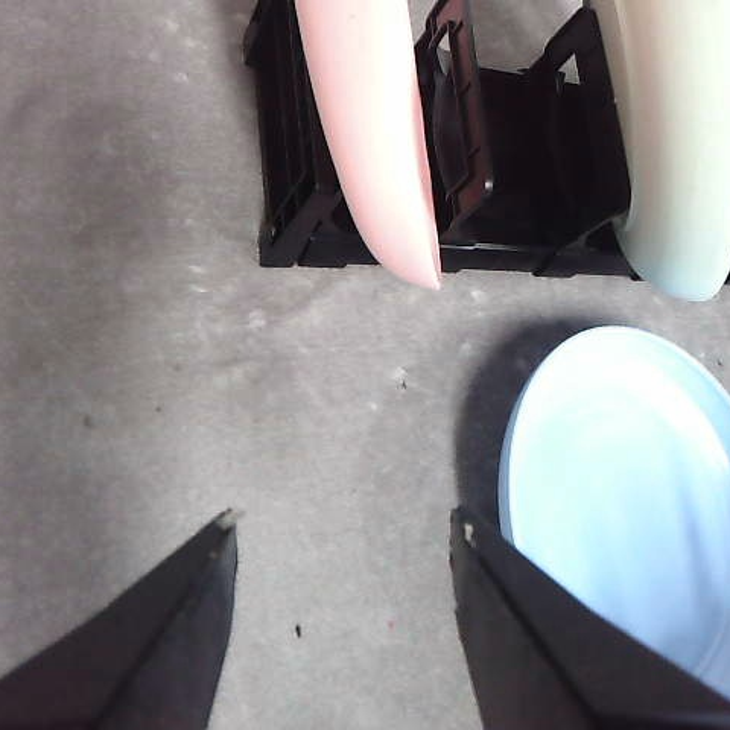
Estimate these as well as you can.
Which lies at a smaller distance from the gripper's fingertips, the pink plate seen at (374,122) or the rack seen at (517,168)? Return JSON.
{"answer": "pink plate"}
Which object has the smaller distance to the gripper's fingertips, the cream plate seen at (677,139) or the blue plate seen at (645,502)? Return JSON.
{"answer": "cream plate"}
